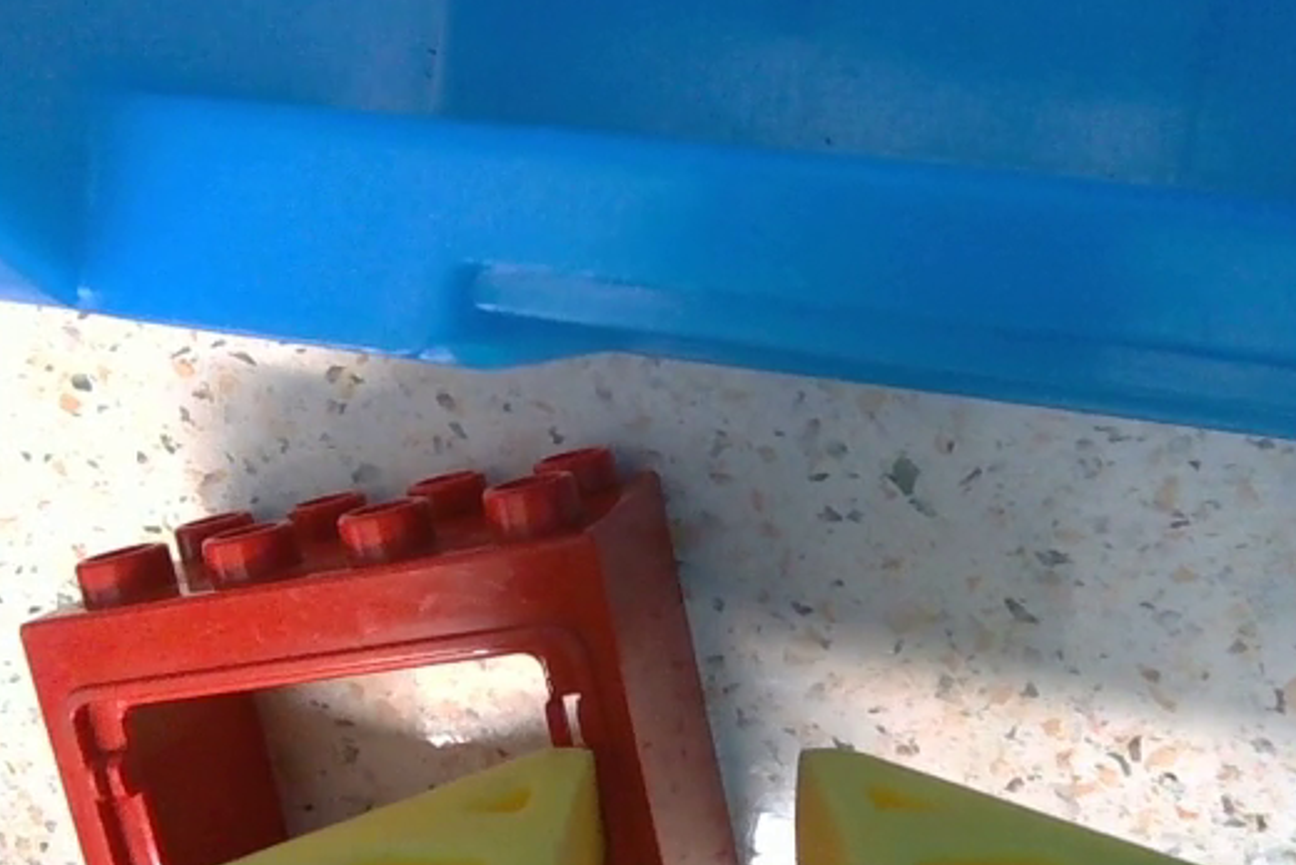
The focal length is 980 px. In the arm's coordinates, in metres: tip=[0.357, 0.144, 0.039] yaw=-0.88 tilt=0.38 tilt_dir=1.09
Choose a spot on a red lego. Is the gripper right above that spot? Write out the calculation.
Red lego: at (552, 567)
Spot straight below the gripper: (708, 750)
Offset right in the picture ~ -0.012 m
Offset up in the picture ~ 0.023 m
Picture right, in the arm's axes = (cos(yaw), sin(yaw)) = (cos(-0.88), sin(-0.88)) = (0.637, -0.771)
Picture up, in the arm's axes = (-sin(yaw), cos(yaw)) = (0.771, 0.637)
Move = offset right * picture right + offset up * picture up = -0.012 * (0.637, -0.771) + 0.023 * (0.771, 0.637) = (0.010, 0.024) m
New position = tip + move = (0.357, 0.144) + (0.010, 0.024) = (0.367, 0.168) m
Distance to move = sqrt(0.010**2 + 0.024**2) = 0.026 m
Lined up (within 0.02 m)? 0.026 >= 0.02, so no
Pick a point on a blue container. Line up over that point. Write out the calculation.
Blue container: at (1038, 113)
Spot straight below the gripper: (708, 750)
Offset right in the picture ~ 0.035 m
Offset up in the picture ~ 0.067 m
Picture right, in the arm's axes = (cos(yaw), sin(yaw)) = (cos(-0.88), sin(-0.88)) = (0.637, -0.771)
Picture up, in the arm's axes = (-sin(yaw), cos(yaw)) = (0.771, 0.637)
Move = offset right * picture right + offset up * picture up = 0.035 * (0.637, -0.771) + 0.067 * (0.771, 0.637) = (0.074, 0.016) m
New position = tip + move = (0.357, 0.144) + (0.074, 0.016) = (0.431, 0.160) m
Distance to move = sqrt(0.074**2 + 0.016**2) = 0.076 m
Lined up to begin with (within 0.02 m)? 0.076 >= 0.02, so no
